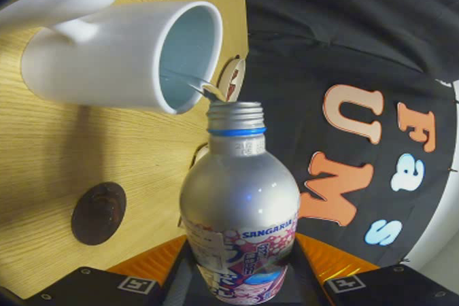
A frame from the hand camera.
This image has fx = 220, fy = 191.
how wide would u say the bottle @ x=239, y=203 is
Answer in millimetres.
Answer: The bottle @ x=239, y=203 measures 63 millimetres across.
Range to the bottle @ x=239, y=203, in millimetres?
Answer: The distance from the camera to the bottle @ x=239, y=203 comes out to 97 millimetres.
